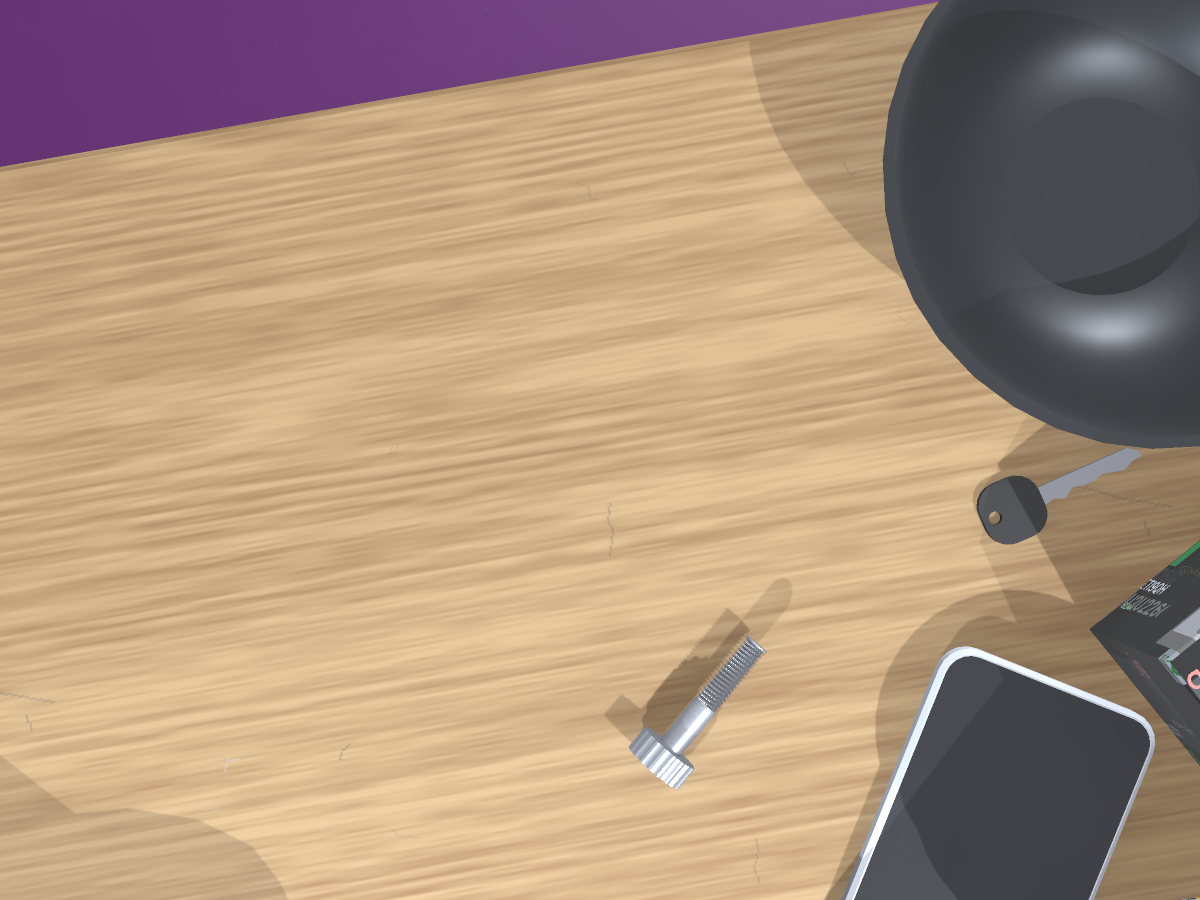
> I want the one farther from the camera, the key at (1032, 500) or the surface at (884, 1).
The surface at (884, 1).
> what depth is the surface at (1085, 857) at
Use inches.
20.2 in.
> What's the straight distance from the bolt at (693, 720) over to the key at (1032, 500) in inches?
4.8 in.
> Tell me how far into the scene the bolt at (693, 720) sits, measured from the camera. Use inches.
20.0 in.
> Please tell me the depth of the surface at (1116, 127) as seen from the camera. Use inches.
20.2 in.
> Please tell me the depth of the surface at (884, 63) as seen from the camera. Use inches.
20.4 in.
